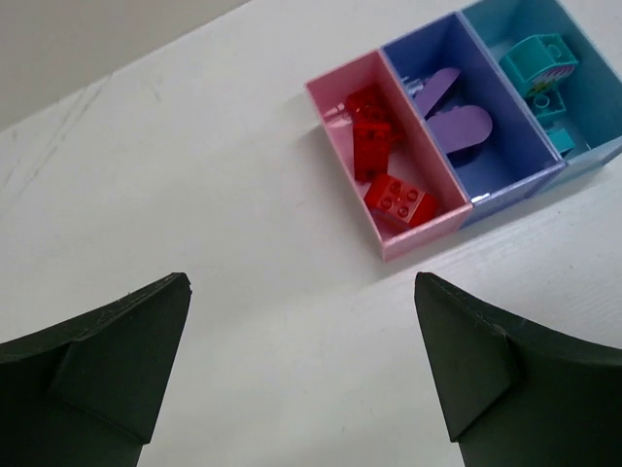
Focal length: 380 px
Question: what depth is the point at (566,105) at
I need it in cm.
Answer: Roughly 35.2 centimeters from the viewpoint.

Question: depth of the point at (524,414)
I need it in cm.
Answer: The camera is 7.2 centimeters from the point at (524,414).

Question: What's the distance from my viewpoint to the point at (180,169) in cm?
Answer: About 42.5 centimeters from the camera.

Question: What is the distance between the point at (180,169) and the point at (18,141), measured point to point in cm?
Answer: It's about 23.3 centimeters.

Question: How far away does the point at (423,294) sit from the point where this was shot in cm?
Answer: 13.9 centimeters, roughly.

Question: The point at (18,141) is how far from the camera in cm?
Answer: Somewhere near 47.5 centimeters.

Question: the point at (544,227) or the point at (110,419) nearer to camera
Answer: The point at (110,419) is nearer.

